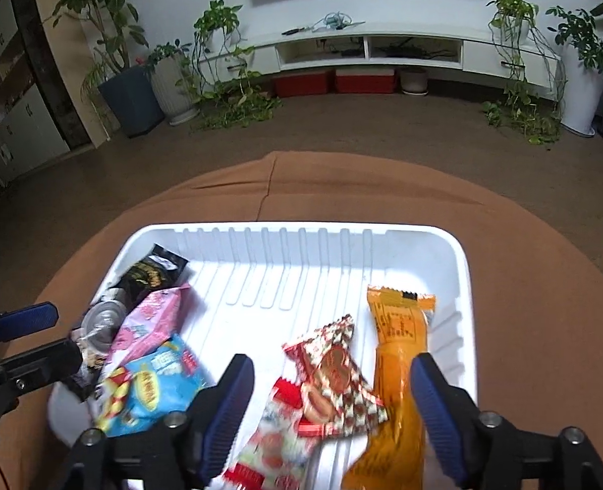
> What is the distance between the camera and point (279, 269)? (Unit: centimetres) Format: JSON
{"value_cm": 23.6}
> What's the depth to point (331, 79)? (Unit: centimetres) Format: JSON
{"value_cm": 168.4}
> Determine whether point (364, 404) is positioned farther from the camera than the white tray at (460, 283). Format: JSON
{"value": false}
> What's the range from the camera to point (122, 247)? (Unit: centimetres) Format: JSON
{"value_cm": 31.3}
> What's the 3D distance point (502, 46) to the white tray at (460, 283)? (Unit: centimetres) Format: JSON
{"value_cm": 170.6}
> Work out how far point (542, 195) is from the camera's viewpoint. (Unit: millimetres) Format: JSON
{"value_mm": 899}
